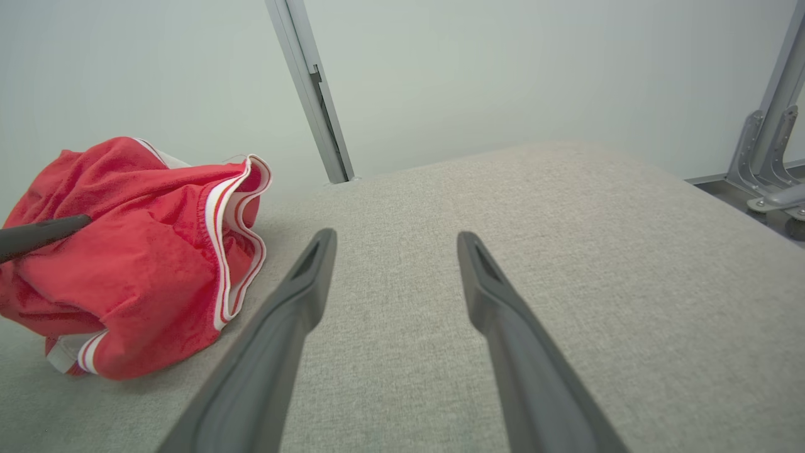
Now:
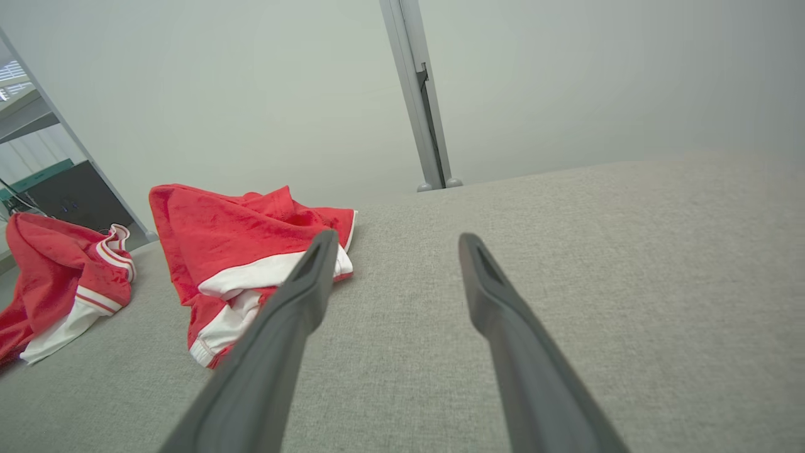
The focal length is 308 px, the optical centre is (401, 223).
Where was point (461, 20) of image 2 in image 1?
[347, 24]
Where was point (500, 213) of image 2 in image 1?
[377, 199]
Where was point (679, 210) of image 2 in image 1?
[515, 186]
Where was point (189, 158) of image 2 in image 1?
hidden
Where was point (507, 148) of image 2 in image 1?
[403, 145]
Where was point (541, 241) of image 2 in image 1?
[405, 219]
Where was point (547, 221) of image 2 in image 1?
[413, 202]
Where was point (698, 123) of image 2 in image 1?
[555, 120]
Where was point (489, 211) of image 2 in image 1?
[368, 198]
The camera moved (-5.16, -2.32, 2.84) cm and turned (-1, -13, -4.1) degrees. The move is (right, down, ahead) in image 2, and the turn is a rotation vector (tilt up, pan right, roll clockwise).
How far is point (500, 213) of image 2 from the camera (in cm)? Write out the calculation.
In image 1: (377, 199)
Lens distortion: small
With the camera's turn undone = (377, 199) rotated by (1, 13, 4.1) degrees = (449, 194)
Parallax in x = 449 - 500 = -51 px
Pixels from centre = 449 - 401 = 48 px
Depth = (focal length × move right - pixels from centre × move ahead) / parallax = (308 × (-5.16) - 48 × 2.84) / (-51) = (-1589.28 - 136.32) / (-51) = -1725.6 / (-51) = 33.8 cm
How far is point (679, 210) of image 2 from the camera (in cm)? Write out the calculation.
In image 1: (515, 186)
Lens distortion: too large to triangulate
Depth ≈ 27.1 cm
